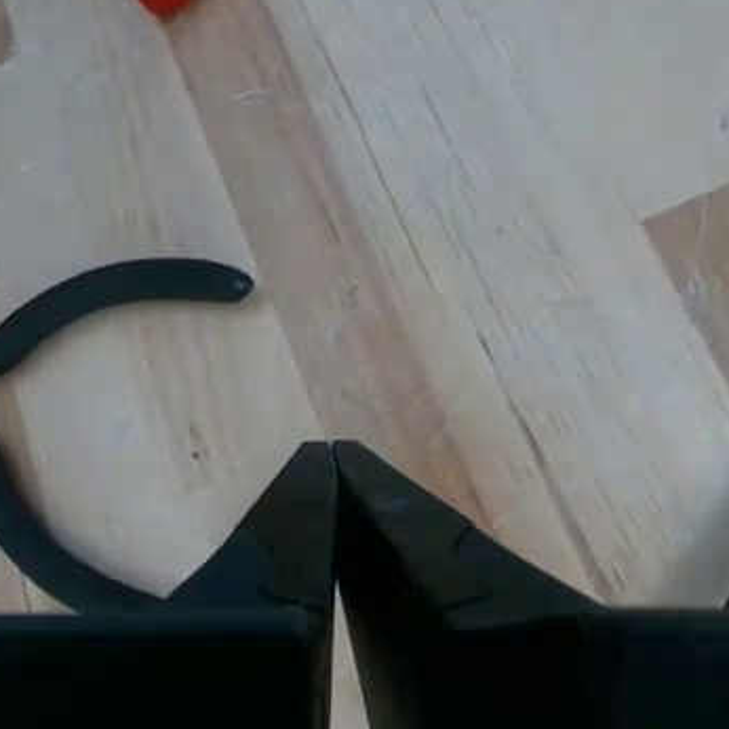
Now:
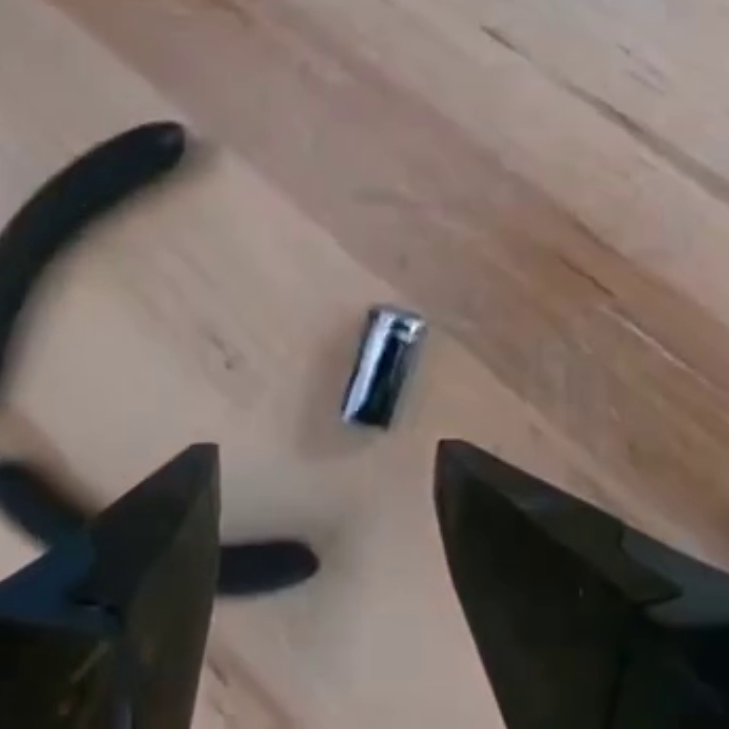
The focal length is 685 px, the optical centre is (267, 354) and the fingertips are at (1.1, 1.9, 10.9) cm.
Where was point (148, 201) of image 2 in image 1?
[200, 308]
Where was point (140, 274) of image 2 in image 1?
[164, 358]
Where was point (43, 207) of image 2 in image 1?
[122, 273]
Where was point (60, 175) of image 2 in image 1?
[147, 261]
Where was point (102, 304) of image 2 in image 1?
[123, 363]
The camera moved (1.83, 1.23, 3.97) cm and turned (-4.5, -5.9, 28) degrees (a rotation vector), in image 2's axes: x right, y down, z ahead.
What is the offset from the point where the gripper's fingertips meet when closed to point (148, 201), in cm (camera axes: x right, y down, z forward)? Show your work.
Same point in image 1: (200, 308)
Lens distortion: small
Without the rotation = (200, 308) rotated by (4.5, 5.9, -28) degrees = (241, 276)
Disparity in x = 241 - 148 = 93 px
Pixels from centre = 241 - 267 = -26 px
Depth = (focal length * move right - pixels from centre * move ahead) / disparity = (685 * 1.83 - (-26) * 3.97) / 93 = (1253.55 - (-103.22)) / 93 = 1356.77 / 93 = 14.6 cm
Right of the camera = (x - centre x) * depth / focal length = (148 - 267) * 14.6 / 685 = -2.5 cm
Down from the camera = (y - centre y) * depth / focal length = (201 - 354) * 14.6 / 685 = -3.3 cm
Offset = (right, down, depth) - fingertips = (-2.5, -3.3, 14.6) - (1.1, 1.9, 10.9) = (-3.6, -5.2, 3.7) cm
Between the fingers? no
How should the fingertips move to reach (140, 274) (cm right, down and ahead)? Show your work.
Same point in image 1: (164, 358)
Lens distortion: small
Without the rotation = (164, 358) rotated by (4.5, 5.9, -28) degrees = (233, 337)
Disparity in x = 233 - 140 = 93 px
Pixels from centre = 233 - 267 = -34 px
Depth = (focal length * move right - pixels from centre * move ahead) / disparity = (685 * 1.83 - (-34) * 3.97) / 93 = (1253.55 - (-134.98)) / 93 = 1388.53 / 93 = 14.9 cm
Right of the camera = (x - centre x) * depth / focal length = (140 - 267) * 14.9 / 685 = -2.8 cm
Down from the camera = (y - centre y) * depth / focal length = (274 - 354) * 14.9 / 685 = -1.7 cm
Offset = (right, down, depth) - fingertips = (-2.8, -1.7, 14.9) - (1.1, 1.9, 10.9) = (-3.9, -3.6, 4.0) cm
Between the fingers? no
